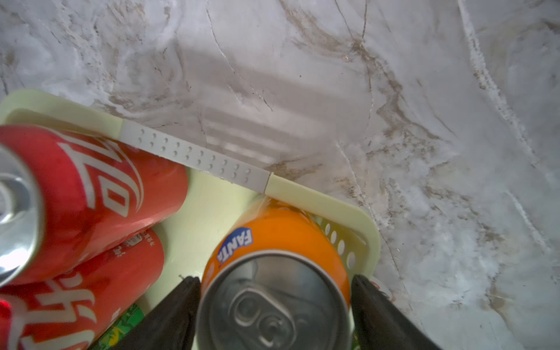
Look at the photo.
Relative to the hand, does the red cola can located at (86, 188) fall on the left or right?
Left.

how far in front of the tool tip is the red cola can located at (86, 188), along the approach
0.8 cm.

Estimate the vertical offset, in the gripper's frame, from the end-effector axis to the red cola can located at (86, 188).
Up by 4.6 cm.

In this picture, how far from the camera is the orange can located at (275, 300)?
6.9 cm.

